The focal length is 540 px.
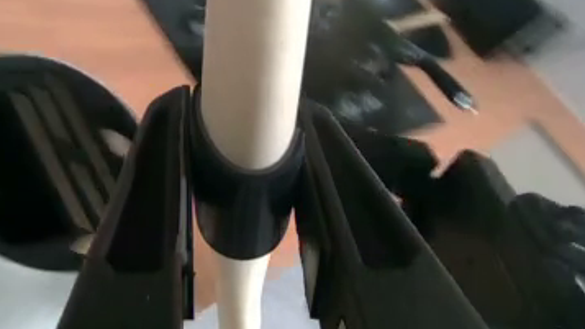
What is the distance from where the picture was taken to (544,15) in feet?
5.232

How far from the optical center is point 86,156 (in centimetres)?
28.7

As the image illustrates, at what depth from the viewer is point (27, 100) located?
277mm

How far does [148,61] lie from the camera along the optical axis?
2.391ft

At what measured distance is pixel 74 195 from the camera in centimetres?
26.8

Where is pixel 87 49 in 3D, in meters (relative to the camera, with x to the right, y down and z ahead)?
(-0.265, -0.148, 0.651)

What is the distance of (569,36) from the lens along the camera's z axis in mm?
1767

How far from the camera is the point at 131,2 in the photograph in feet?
2.576

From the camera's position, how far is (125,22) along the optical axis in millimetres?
745

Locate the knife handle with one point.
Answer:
[261, 15]
